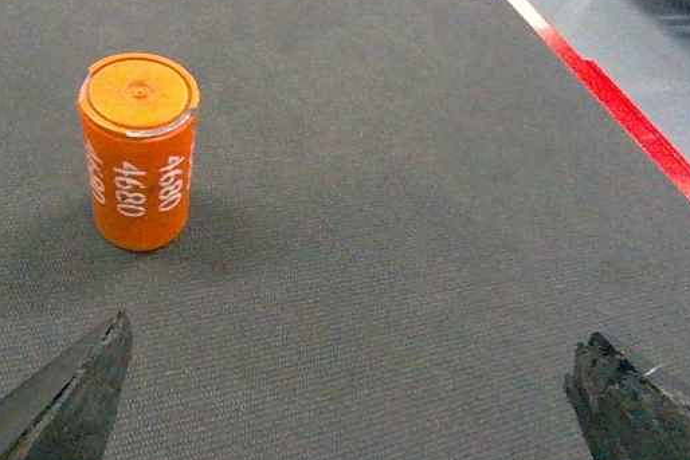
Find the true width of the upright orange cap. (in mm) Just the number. 39
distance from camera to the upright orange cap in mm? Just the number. 183
